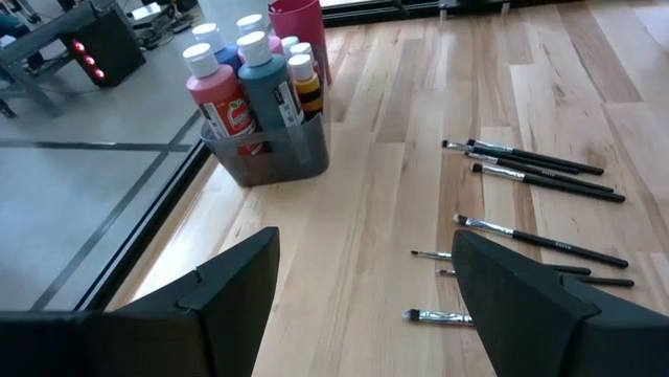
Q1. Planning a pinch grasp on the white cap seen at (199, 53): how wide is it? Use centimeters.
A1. Roughly 2.6 cm

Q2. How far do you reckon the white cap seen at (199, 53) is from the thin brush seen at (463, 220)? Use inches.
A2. Roughly 11.7 in

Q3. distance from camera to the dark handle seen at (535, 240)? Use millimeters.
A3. Roughly 295 mm

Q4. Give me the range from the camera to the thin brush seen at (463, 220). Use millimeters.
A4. Roughly 327 mm

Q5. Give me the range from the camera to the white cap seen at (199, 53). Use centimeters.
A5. Roughly 31.7 cm

